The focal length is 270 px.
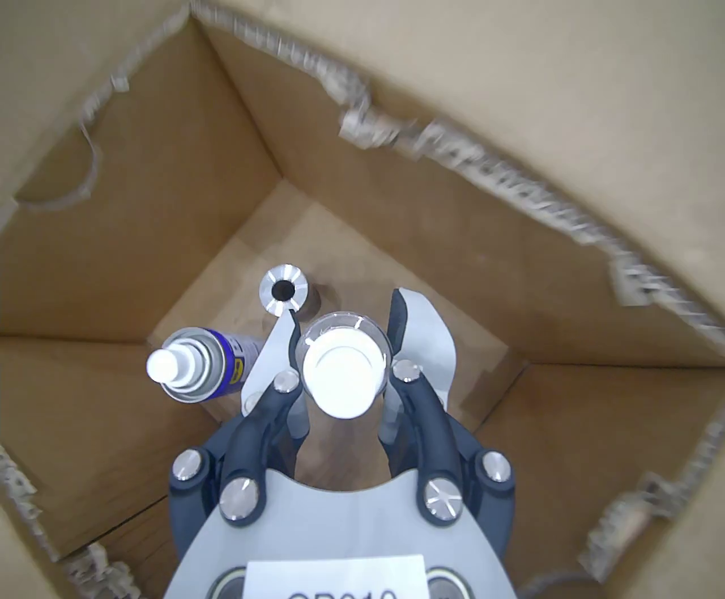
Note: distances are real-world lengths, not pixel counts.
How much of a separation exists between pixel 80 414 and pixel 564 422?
288 mm

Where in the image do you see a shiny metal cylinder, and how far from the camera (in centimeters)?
(284, 291), 21.4 centimeters

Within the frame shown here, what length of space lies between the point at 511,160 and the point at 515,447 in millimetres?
170

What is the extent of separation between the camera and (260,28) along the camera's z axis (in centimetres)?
12.0

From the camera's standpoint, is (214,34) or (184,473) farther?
(214,34)

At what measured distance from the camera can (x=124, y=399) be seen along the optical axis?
197mm

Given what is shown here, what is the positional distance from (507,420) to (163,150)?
0.995ft

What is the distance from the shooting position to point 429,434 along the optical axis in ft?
0.23

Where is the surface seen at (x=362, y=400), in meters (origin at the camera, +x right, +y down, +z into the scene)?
(0.003, 0.031, 0.083)

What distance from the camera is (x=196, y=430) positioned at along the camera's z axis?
0.22 metres

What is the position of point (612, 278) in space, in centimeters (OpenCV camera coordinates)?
(10.3, -0.8, 10.1)

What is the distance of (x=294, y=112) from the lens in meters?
0.16

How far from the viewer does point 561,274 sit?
121 mm

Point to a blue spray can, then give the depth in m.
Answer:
(193, 366), 0.155 m

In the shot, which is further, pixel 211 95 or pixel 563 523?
pixel 211 95

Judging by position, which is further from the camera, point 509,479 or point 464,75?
point 464,75

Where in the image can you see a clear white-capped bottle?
[341,375]

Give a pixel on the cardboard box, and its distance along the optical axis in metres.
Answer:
(141, 187), 0.177 metres

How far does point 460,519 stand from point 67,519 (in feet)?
0.57

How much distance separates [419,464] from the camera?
0.222 ft

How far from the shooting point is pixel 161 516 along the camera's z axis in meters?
0.15
